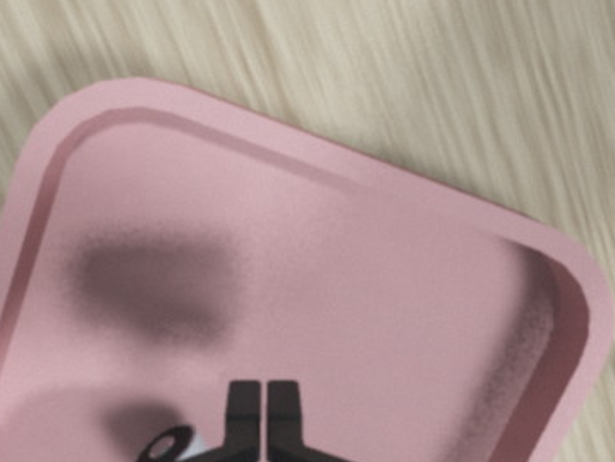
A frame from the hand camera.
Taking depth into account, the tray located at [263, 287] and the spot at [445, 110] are 2.8 inches apart.
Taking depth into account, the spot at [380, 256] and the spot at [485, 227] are 1.2 inches apart.
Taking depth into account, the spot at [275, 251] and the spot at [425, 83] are 2.5 inches apart.
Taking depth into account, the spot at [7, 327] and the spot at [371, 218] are 4.1 inches apart.
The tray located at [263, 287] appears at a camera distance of 6.4 inches.
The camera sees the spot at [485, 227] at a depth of 5.8 inches.
